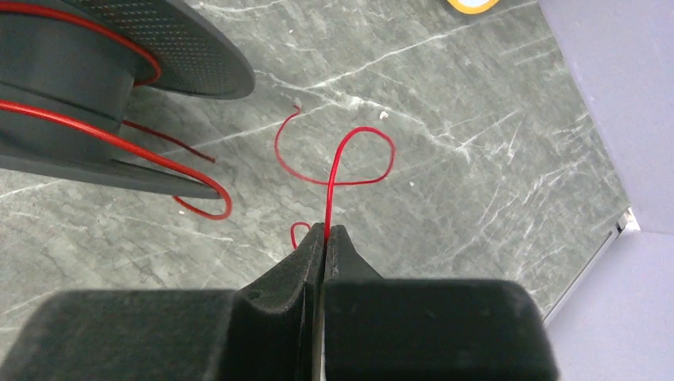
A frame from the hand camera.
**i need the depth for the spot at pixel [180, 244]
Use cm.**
28 centimeters

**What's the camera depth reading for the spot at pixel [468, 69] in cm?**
38 centimeters

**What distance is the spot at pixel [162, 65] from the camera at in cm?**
19 centimeters

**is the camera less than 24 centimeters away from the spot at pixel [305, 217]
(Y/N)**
N

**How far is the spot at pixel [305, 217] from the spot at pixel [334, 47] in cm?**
16 centimeters

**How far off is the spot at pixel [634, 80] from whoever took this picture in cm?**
40 centimeters

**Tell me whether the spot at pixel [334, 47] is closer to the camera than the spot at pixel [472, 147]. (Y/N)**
Y

